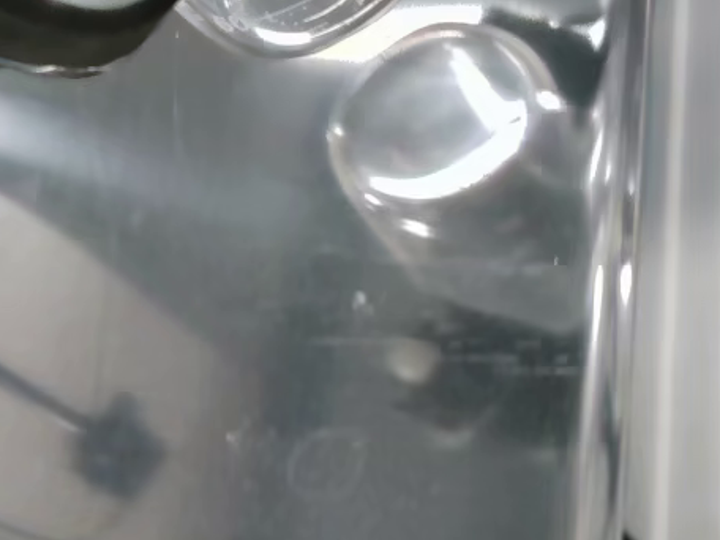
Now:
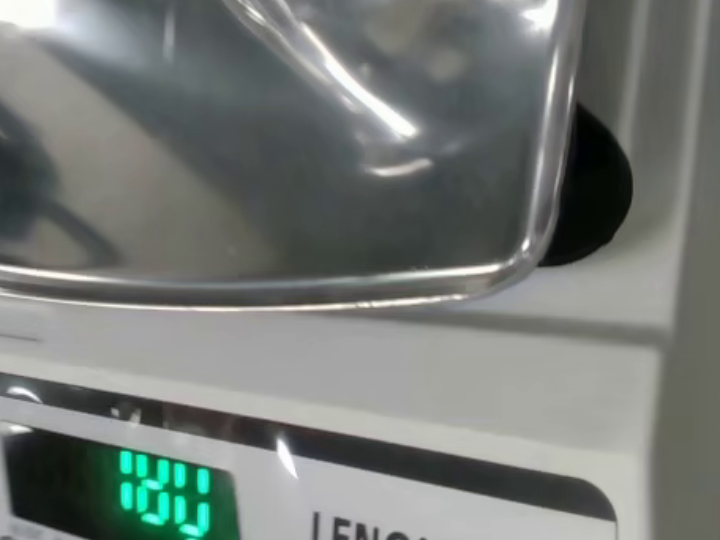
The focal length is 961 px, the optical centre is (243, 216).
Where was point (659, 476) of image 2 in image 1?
out of view
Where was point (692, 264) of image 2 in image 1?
out of view
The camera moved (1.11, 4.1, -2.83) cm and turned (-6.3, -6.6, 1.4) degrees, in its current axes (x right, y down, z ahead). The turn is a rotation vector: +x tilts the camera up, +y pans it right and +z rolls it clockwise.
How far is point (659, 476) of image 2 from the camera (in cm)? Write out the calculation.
Same point in image 1: out of view, so can't triangulate
Depth by eye ≈ 14.9 cm
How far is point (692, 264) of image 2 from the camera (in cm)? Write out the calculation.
Same point in image 1: out of view, so can't triangulate
Depth by eye ≈ 15.9 cm
